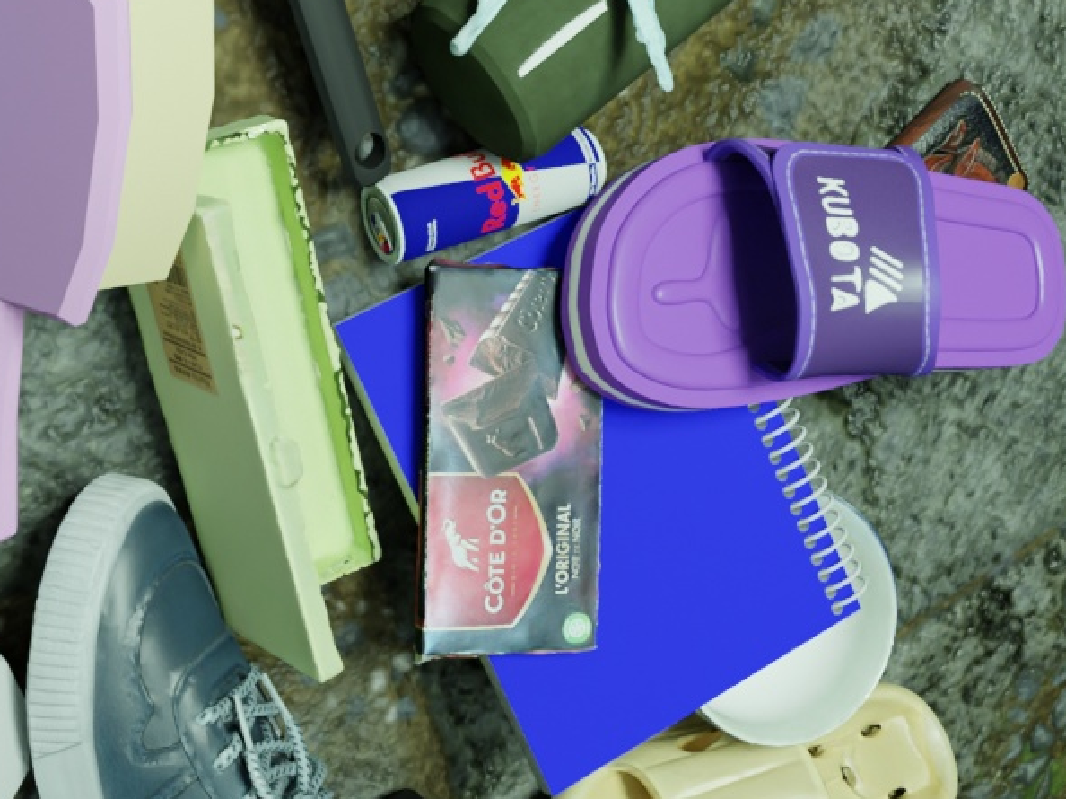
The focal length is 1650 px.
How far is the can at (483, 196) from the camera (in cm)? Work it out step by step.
Opposite edges: (363, 227), (606, 159)
Actual span: about 9.7 cm
Span in the image = sqrt((606 - 363)^2 + (227 - 159)^2) = 252 px
Depth = focal length * actual span / span in the image = 1650 * 9.7 / 252 = 63.5 cm
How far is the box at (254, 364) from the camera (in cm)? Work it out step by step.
Opposite edges: (207, 139), (332, 677)
Actual span: about 20.2 cm
Span in the image = sqrt((332 - 207)^2 + (677 - 139)^2) = 552 px
Depth = focal length * actual span / span in the image = 1650 * 20.2 / 552 = 60.4 cm
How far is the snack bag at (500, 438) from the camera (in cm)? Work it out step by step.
Opposite edges: (510, 266), (502, 656)
Actual span: about 15.2 cm
Span in the image = sqrt((510 - 502)^2 + (656 - 266)^2) = 390 px
Depth = focal length * actual span / span in the image = 1650 * 15.2 / 390 = 64.3 cm
